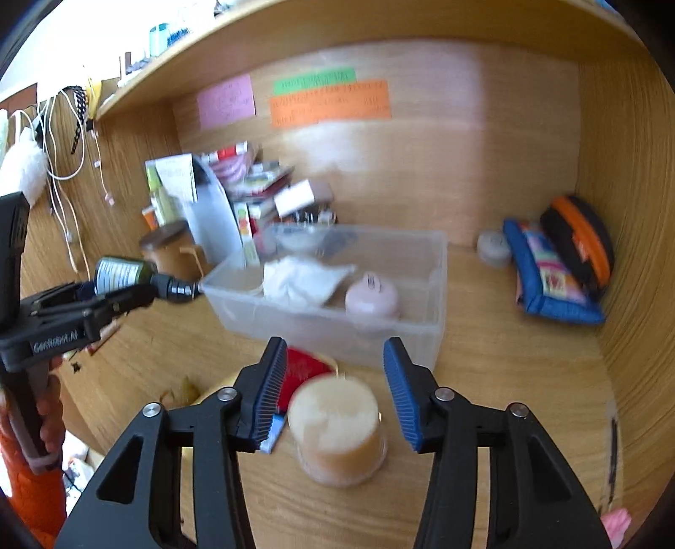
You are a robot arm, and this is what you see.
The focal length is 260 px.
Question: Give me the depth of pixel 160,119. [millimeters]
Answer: About 399 mm

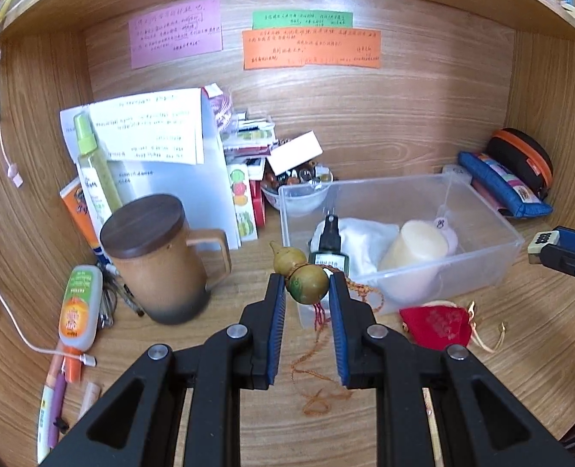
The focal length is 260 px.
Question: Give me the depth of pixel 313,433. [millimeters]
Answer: About 169 mm

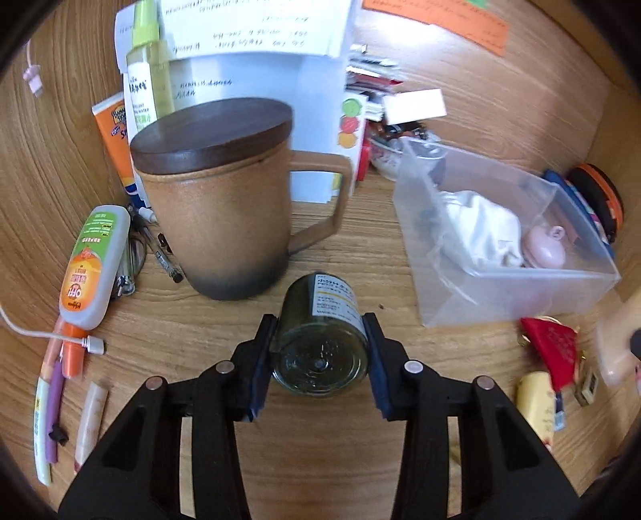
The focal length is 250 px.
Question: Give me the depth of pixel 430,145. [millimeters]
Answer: About 207 mm

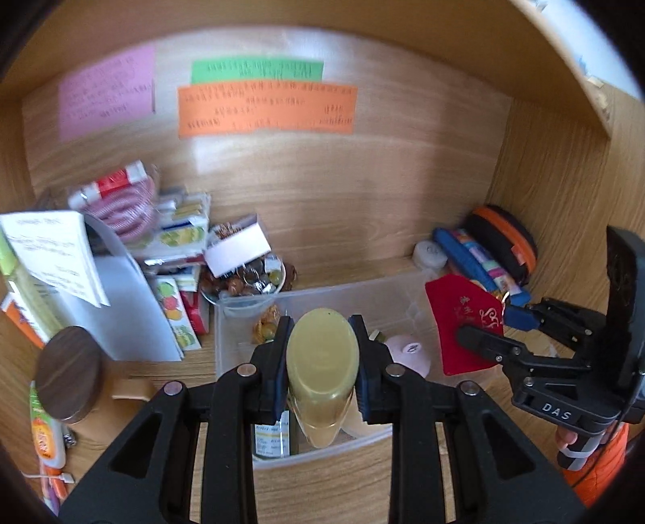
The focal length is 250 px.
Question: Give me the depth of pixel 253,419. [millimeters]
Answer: About 64 mm

